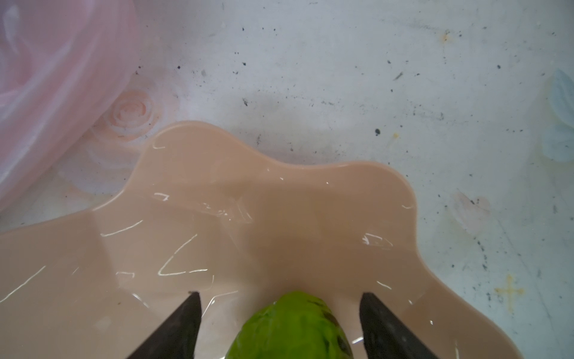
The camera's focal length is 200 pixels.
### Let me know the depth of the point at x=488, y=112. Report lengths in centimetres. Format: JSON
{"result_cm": 18.0}

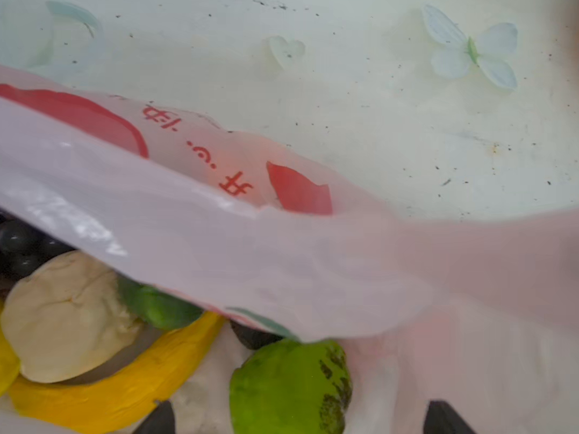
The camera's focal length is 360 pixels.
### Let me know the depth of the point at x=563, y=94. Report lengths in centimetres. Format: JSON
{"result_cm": 35.1}

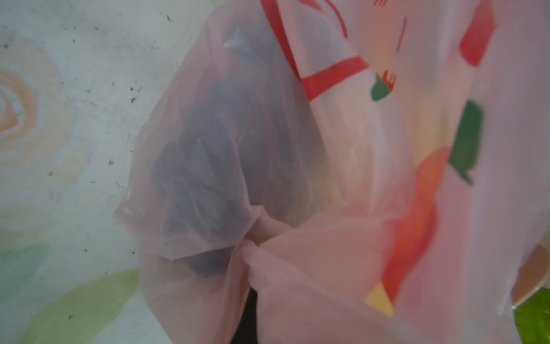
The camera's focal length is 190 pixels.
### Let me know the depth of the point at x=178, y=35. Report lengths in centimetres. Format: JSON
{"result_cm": 12.7}

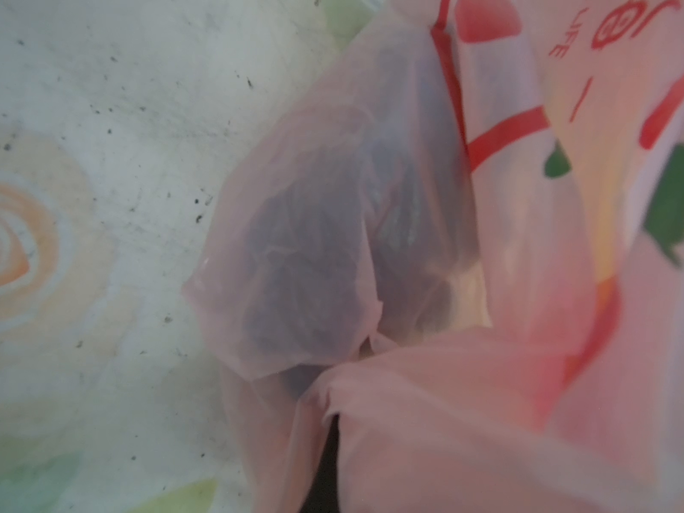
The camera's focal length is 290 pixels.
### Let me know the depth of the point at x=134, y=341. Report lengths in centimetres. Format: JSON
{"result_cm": 10.7}

